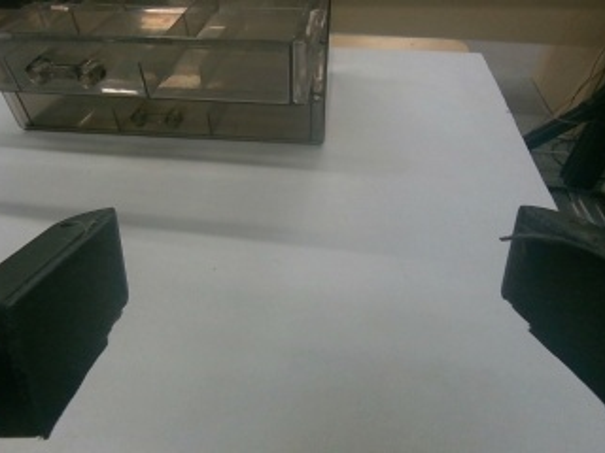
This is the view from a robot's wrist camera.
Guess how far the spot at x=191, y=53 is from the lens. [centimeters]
From where the picture was taken, the spot at x=191, y=53 is about 18.3 centimeters away.

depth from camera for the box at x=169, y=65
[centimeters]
In this image, the depth of the box at x=169, y=65 is roughly 18.7 centimeters.

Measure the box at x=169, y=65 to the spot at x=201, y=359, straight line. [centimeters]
The real-world distance between the box at x=169, y=65 and the spot at x=201, y=359 is approximately 13.3 centimeters.

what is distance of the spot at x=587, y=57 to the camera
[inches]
The depth of the spot at x=587, y=57 is 61.1 inches.

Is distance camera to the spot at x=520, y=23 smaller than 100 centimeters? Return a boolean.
false

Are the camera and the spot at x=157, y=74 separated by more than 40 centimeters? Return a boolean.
false

